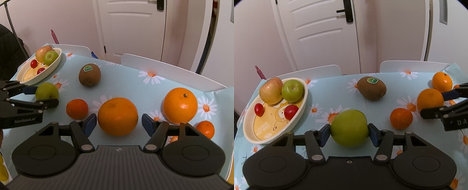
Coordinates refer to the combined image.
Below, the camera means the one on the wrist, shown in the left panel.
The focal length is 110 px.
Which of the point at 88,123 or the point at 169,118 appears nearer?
the point at 88,123

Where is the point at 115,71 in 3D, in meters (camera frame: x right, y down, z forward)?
(-0.006, -0.045, 0.263)

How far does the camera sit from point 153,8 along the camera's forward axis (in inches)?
29.82

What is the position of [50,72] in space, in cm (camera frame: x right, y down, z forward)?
(-20.3, -5.1, 28.0)

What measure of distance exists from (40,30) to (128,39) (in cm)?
92.9

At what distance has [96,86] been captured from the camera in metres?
0.237

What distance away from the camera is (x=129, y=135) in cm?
15.8

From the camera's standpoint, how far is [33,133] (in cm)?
16.0

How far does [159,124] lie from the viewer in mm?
93

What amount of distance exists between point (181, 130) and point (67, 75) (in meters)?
0.286

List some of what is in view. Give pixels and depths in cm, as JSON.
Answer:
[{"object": "small tangerine", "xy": [77, 108], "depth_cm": 16.6}]

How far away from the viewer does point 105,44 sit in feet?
4.508

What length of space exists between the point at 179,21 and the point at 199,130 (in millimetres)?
989

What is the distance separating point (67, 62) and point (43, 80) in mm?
100

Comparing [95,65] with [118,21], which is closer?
[95,65]

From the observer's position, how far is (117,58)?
1.447 m

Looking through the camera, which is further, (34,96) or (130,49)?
(130,49)

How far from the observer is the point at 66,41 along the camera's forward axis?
94.4 centimetres
